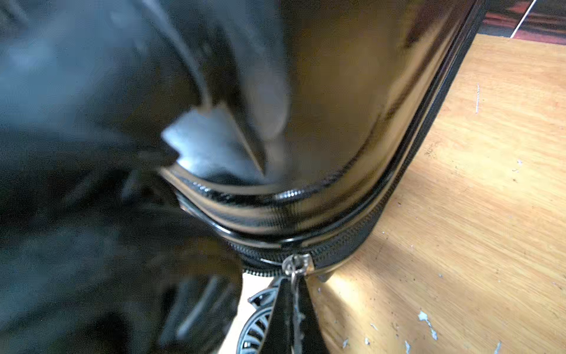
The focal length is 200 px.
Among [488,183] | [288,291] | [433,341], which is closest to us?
[288,291]

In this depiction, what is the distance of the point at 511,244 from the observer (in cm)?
16.3

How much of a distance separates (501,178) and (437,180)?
0.056 m

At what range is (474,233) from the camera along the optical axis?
17.3 centimetres

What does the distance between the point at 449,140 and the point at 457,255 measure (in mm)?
123

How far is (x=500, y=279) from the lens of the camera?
0.503ft

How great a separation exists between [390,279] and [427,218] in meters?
0.066

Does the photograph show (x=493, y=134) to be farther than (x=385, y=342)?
Yes

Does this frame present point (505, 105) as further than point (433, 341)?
Yes

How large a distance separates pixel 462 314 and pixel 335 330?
94mm

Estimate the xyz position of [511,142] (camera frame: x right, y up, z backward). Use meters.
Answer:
(0.243, 0.034, -0.211)

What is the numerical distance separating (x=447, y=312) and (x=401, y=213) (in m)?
0.077

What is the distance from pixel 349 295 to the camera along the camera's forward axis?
0.166 meters

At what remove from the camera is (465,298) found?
15.1cm

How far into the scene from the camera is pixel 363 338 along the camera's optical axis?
15.1cm

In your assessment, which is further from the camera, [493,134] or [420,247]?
[493,134]

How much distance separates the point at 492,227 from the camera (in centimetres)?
17.2

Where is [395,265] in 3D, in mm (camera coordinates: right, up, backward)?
(97, -72, -171)

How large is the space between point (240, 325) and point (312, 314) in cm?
12.4

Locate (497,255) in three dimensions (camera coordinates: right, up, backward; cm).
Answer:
(17.5, -6.1, -16.1)

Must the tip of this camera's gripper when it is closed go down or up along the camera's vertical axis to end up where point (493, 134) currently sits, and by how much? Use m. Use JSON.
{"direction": "up", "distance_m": 0.093}

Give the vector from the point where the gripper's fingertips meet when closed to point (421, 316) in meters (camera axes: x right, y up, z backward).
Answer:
(0.105, -0.049, -0.056)

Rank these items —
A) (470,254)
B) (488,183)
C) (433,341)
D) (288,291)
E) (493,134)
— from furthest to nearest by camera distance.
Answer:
(493,134) > (488,183) > (470,254) > (433,341) > (288,291)

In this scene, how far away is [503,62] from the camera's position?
0.273 metres

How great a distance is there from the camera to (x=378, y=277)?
169 millimetres

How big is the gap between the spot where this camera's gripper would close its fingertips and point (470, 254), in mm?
172
